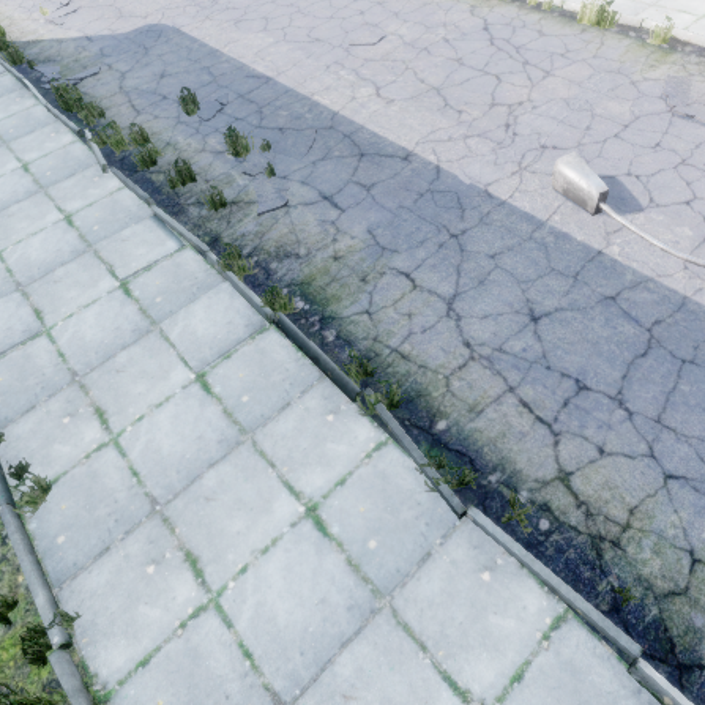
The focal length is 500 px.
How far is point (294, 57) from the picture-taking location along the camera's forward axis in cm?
978

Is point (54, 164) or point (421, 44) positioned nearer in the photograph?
point (54, 164)

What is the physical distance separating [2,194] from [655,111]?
1035 centimetres

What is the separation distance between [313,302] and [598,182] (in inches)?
152

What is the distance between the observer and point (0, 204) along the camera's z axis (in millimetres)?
8113

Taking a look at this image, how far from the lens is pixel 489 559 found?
165 inches

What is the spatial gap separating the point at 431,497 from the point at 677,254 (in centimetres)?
390

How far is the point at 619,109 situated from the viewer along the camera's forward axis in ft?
24.3

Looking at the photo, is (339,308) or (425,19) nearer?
(339,308)

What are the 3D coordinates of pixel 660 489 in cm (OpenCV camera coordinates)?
(265, 117, 427)

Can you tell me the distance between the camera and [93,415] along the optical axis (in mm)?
5578

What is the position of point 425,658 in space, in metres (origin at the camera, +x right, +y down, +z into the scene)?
(0.55, 2.26, 3.89)

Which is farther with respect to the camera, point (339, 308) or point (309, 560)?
point (339, 308)

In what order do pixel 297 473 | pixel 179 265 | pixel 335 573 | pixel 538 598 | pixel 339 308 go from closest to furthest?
pixel 538 598 < pixel 335 573 < pixel 297 473 < pixel 339 308 < pixel 179 265

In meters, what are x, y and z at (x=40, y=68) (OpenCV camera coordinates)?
(-6.63, -6.09, 10.80)

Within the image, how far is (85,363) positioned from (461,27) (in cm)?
924

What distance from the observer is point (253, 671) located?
13.3ft

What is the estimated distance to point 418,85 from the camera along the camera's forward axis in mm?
8559

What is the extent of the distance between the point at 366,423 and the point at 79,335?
374 centimetres

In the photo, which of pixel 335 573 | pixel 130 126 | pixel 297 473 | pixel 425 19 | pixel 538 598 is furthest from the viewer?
pixel 425 19

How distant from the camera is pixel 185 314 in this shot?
20.3ft

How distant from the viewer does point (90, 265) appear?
697 centimetres

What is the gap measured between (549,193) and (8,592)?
23.8ft
